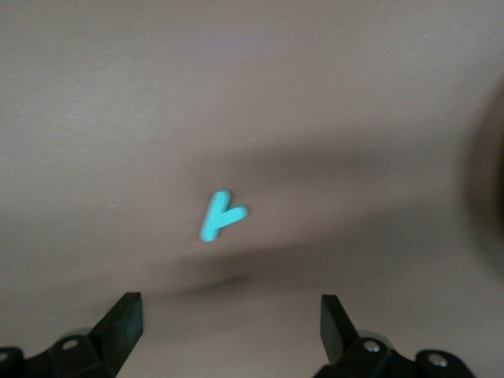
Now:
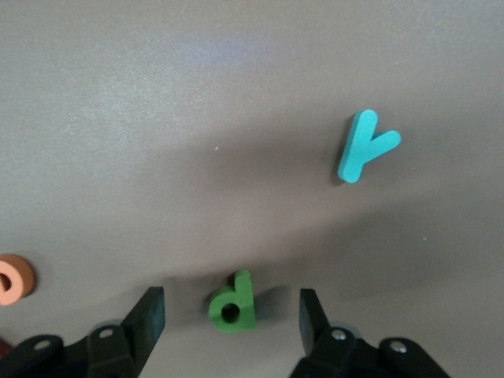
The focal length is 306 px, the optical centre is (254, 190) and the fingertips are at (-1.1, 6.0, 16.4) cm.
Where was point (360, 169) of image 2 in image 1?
[215, 232]
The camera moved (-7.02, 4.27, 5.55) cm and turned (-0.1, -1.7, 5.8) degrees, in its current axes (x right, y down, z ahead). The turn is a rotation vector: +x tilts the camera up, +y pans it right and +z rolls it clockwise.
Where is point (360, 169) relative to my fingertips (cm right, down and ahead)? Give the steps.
In image 1: (215, 232)
Lens distortion: small
Without the rotation = (215, 232) rotated by (0.1, 1.7, -5.8) degrees = (229, 235)
Disparity in x = 229 - 360 = -131 px
Pixels from centre = 229 - 254 = -25 px
Depth = (focal length * move right - pixels from centre * move ahead) / disparity = (306 * (-7.02) - (-25) * 5.55) / (-131) = (-2148.12 - (-138.75)) / (-131) = -2009.37 / (-131) = 15.3 cm
Right of the camera = (x - centre x) * depth / focal length = (360 - 254) * 15.3 / 306 = 5.3 cm
Down from the camera = (y - centre y) * depth / focal length = (169 - 190) * 15.3 / 306 = -1.1 cm
From the fingertips = (right, down, depth) - fingertips = (5.3, -1.1, 15.3) - (-1.1, 6.0, 16.4) = (6.4, -7.1, -1.1) cm
Between the fingers? no
